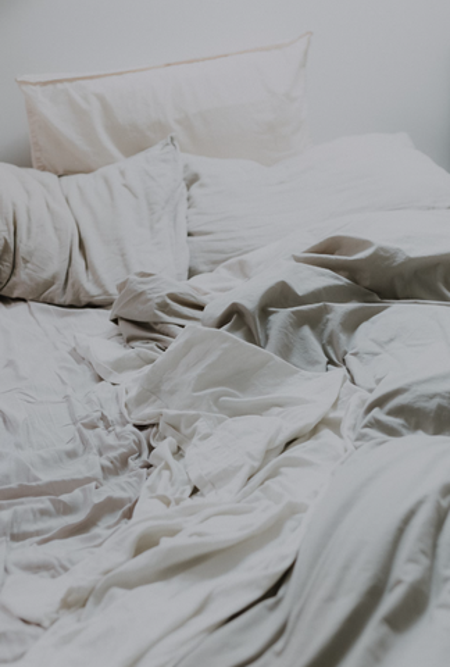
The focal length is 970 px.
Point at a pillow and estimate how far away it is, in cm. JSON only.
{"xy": [177, 106], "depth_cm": 226.9}
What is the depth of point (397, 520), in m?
1.261
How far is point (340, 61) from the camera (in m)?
2.638
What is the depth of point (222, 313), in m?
1.671
